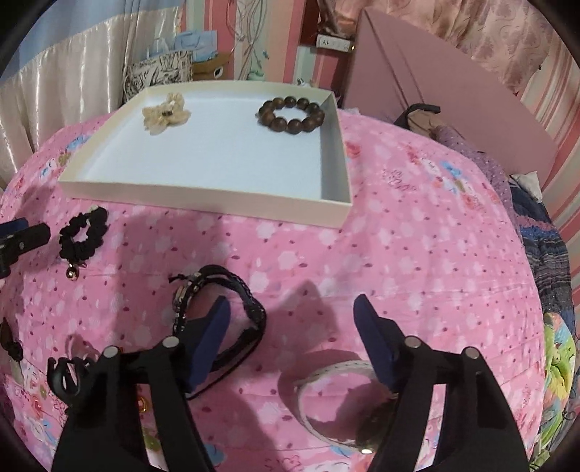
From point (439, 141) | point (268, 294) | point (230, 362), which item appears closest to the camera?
point (230, 362)

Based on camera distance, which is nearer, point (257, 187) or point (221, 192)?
point (221, 192)

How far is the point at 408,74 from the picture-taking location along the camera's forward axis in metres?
0.671

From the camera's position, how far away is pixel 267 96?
296 mm

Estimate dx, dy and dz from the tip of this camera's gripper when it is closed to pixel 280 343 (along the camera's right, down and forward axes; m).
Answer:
(-0.008, 0.033, 0.008)

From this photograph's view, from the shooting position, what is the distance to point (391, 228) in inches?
7.55

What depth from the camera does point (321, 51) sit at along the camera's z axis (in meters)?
0.733

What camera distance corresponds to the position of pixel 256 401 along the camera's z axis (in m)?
0.113

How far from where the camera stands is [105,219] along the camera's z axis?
160mm

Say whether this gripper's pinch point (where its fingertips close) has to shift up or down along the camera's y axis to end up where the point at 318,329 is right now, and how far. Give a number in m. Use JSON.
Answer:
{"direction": "down", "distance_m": 0.026}

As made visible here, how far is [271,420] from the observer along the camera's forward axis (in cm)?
10.7

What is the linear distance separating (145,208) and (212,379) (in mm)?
161

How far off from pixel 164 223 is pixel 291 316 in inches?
5.22

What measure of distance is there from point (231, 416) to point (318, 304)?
10.1 centimetres

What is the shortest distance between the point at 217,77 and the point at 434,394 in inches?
42.91

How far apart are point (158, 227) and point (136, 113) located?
0.265 metres

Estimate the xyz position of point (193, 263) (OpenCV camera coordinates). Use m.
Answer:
(-0.075, 0.019, 0.159)

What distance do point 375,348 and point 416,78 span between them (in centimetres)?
109.1

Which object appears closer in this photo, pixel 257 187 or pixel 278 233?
pixel 278 233

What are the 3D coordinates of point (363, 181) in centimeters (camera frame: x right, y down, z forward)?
(7.5, -5.9, 21.9)

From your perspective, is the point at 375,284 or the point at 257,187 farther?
the point at 257,187

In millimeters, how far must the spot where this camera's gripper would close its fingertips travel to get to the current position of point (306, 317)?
28

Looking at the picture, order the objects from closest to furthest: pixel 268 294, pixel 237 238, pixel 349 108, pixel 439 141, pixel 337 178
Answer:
pixel 268 294
pixel 237 238
pixel 337 178
pixel 439 141
pixel 349 108

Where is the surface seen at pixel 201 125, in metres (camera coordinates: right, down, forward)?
(-0.119, -0.150, 0.253)

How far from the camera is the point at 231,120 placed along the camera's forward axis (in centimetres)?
26.3

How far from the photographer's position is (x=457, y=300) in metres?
0.160

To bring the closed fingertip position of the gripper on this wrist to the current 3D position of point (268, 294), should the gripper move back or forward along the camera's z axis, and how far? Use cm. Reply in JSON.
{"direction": "forward", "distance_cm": 2.5}
